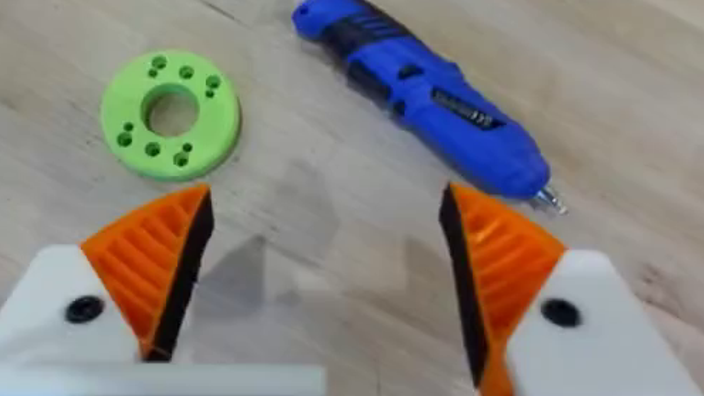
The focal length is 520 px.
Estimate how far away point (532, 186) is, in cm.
33.4
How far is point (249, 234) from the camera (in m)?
0.348
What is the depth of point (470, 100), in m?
0.341
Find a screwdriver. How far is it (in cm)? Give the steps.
Position in the image: (425, 87)
Opposite edges: (412, 131), (461, 72)
Size in pixels = sqrt((461 - 412)^2 + (131 - 72)^2) = 77 px
Real size ≈ 5.1 cm
Depth = focal length * real size / size in pixels = 520 * 5.1 / 77 = 34.4 cm
